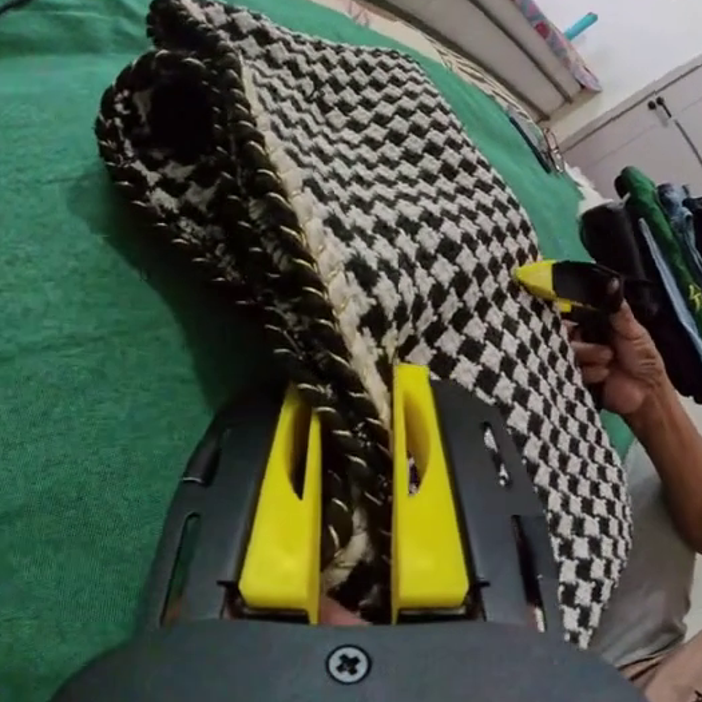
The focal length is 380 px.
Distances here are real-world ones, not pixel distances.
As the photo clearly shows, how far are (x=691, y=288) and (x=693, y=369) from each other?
176mm

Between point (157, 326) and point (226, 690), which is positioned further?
point (157, 326)

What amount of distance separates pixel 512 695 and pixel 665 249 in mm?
908

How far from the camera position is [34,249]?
139mm

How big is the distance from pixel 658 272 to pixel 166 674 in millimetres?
937

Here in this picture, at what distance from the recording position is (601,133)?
1.93 metres

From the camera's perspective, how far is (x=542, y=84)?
175.1cm

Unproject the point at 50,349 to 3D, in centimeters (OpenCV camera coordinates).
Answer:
(-12.9, -0.3, 13.3)

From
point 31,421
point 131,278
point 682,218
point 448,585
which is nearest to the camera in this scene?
point 448,585

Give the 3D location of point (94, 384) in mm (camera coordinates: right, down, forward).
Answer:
(-110, 13, 140)

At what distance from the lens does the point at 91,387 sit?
13.9cm

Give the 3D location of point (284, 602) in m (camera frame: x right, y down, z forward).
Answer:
(-0.013, 0.046, 0.060)

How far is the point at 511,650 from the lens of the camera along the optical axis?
1.70 inches

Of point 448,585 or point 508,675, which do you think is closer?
point 508,675

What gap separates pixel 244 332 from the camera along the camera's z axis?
19.1 centimetres

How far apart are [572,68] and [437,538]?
2.65 meters

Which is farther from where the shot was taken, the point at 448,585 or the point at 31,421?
the point at 31,421

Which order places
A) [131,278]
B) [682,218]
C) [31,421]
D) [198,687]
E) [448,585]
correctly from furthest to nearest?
[682,218] > [131,278] > [31,421] > [448,585] > [198,687]

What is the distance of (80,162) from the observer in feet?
0.54

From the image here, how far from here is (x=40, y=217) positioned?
0.474 ft

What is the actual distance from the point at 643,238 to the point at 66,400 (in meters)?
0.95

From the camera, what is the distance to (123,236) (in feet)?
0.56

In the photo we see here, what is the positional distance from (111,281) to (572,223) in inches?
34.42
